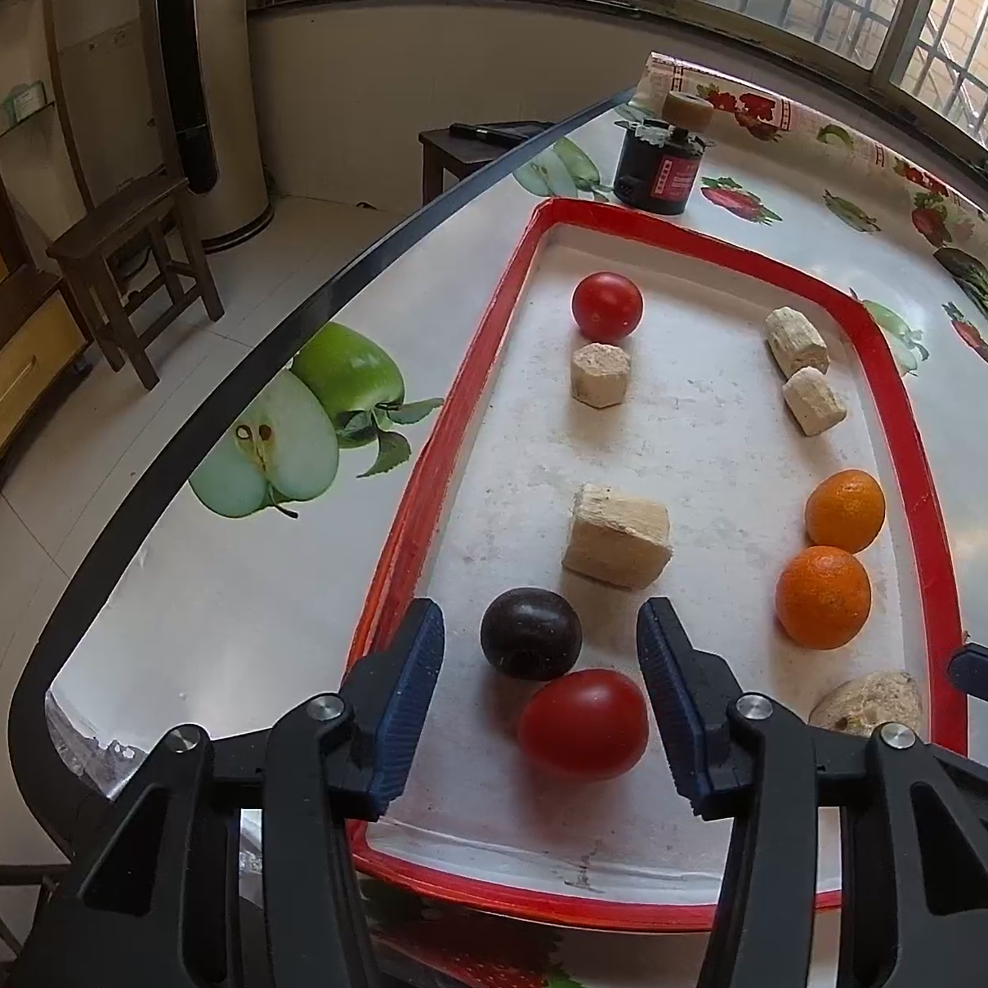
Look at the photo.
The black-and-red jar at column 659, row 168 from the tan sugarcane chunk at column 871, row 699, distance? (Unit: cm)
They're about 33.0 cm apart.
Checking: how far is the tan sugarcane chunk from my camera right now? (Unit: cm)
12.4 cm or so.
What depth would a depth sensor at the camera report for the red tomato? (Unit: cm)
11.3 cm or so.
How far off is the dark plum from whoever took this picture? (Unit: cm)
The depth is 12.9 cm.
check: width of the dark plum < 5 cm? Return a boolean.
true
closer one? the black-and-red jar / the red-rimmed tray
Should be the red-rimmed tray.
